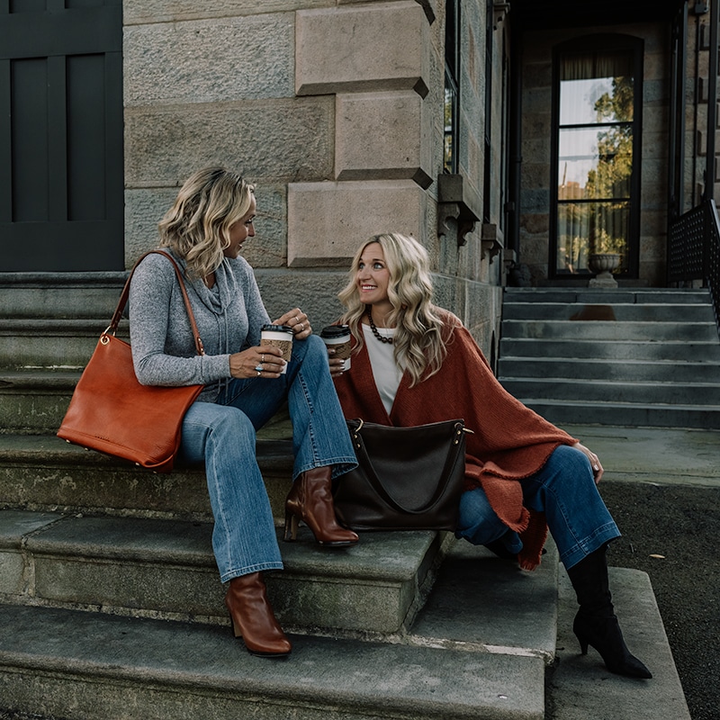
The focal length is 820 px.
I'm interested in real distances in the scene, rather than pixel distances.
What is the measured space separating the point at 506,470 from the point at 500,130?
8.47 m

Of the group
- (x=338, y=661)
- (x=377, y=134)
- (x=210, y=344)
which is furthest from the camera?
(x=377, y=134)

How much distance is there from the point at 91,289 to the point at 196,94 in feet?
4.10

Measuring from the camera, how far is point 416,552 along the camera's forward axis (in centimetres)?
293

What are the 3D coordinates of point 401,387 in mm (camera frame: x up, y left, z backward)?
(-112, -171, -3363)

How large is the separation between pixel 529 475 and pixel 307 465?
83cm

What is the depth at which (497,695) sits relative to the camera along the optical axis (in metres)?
2.37

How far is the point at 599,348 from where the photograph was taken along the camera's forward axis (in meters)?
9.26

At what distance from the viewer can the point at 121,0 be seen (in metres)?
4.70

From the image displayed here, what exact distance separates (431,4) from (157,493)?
2941 millimetres

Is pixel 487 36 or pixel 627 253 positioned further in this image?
pixel 627 253

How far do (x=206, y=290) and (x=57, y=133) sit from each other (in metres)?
2.43

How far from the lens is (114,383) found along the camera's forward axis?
9.70ft

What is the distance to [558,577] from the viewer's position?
11.9ft

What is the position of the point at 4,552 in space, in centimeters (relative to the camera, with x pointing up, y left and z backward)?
(-72, 133, -310)

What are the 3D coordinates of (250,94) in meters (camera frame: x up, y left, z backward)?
(1.41, 0.58, -4.38)

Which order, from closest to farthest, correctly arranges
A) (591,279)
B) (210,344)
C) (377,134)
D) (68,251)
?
(210,344)
(377,134)
(68,251)
(591,279)

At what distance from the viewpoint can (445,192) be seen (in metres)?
4.81

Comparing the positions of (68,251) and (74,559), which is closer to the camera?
(74,559)

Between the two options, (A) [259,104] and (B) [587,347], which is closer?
(A) [259,104]

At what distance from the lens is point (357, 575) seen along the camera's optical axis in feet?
9.10

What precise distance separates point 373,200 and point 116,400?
73.5 inches

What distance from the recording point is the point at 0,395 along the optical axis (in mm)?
3949
